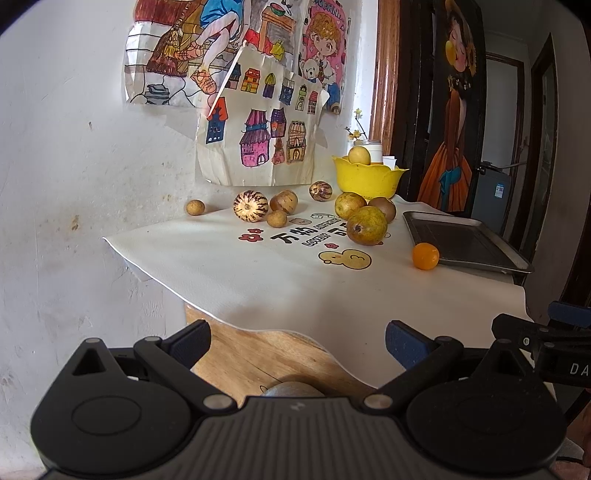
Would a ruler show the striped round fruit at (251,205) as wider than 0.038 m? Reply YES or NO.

YES

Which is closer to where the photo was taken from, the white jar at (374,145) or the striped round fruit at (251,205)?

the striped round fruit

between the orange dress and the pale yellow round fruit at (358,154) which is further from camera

the orange dress

